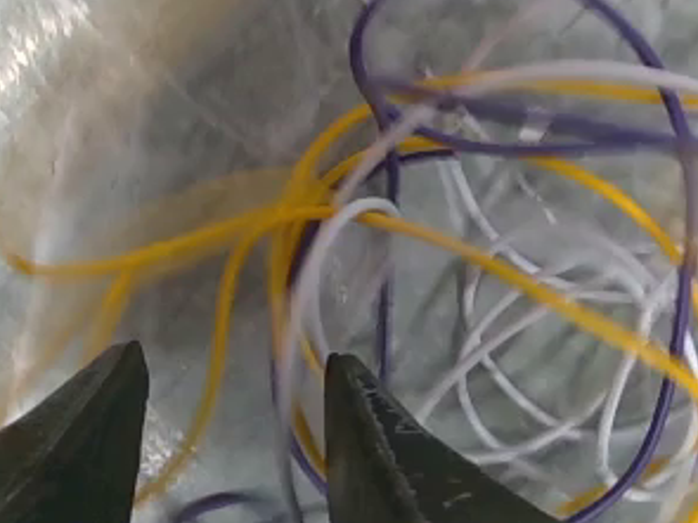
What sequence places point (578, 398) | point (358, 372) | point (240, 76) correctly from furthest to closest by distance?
point (578, 398)
point (240, 76)
point (358, 372)

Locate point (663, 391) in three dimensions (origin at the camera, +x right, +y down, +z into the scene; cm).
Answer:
(6.0, 2.5, 18.1)

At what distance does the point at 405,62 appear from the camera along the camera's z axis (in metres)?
0.157

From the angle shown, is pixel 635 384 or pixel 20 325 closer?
pixel 20 325

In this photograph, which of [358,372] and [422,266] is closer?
[358,372]

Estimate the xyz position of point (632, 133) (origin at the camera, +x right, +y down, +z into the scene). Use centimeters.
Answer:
(5.0, -2.3, 16.8)

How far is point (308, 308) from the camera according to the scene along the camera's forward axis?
166 mm

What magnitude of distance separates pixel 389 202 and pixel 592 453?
0.219 feet

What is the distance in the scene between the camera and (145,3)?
0.147 meters

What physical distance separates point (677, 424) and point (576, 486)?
0.076 feet

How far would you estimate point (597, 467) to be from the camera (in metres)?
0.187

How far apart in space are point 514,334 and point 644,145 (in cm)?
4.1

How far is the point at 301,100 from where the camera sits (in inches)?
6.14

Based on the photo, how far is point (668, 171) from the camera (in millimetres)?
171

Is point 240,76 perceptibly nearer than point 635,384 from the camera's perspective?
Yes

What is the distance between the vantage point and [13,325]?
0.518 feet

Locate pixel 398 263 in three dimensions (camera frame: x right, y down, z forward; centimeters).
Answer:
(0.9, 0.0, 16.7)

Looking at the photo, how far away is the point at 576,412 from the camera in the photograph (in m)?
0.182

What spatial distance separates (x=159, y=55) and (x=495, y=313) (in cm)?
7.6

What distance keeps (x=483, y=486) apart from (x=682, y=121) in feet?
0.328

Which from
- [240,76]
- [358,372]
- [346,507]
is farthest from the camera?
[240,76]

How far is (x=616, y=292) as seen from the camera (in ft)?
0.577
